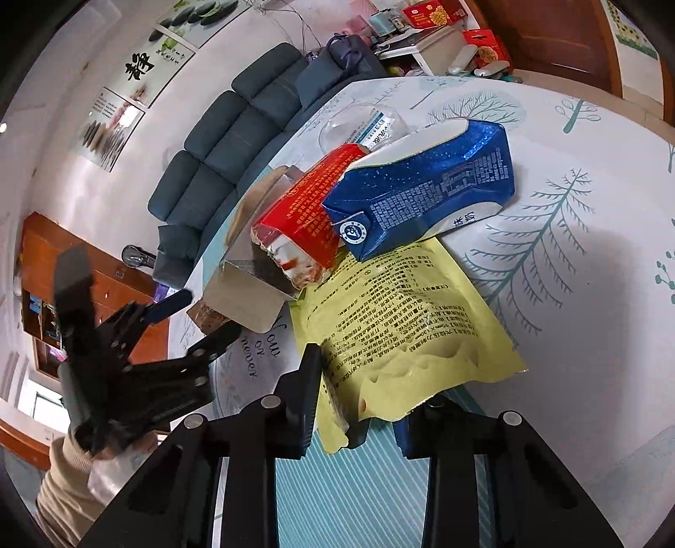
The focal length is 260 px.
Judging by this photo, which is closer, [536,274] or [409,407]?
[409,407]

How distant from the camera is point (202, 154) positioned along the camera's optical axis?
157.8 centimetres

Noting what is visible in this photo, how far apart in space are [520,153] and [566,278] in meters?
0.09

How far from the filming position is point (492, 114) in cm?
15.2

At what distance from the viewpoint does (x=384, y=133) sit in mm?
176

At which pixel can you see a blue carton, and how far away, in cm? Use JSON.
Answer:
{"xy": [426, 190], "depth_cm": 11.5}

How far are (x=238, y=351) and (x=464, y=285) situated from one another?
217 mm

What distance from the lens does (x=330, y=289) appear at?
0.454 feet

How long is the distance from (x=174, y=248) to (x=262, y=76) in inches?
58.33

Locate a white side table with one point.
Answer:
(426, 47)

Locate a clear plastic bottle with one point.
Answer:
[359,122]

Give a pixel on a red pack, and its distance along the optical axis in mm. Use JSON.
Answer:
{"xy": [308, 211], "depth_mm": 135}

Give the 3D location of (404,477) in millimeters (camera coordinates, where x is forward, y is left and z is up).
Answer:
(103, -29, -96)

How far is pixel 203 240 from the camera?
168.2cm

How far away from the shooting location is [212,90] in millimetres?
1461

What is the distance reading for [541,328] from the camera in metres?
0.09

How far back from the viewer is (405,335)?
0.10 m

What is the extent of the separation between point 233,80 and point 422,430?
2337 mm

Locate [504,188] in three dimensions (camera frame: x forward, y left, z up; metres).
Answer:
(0.116, -0.087, 0.056)

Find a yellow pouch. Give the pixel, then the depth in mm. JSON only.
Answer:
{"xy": [401, 329], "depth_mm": 100}

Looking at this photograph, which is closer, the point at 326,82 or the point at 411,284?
the point at 411,284

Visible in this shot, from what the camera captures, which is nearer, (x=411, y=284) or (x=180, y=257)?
(x=411, y=284)
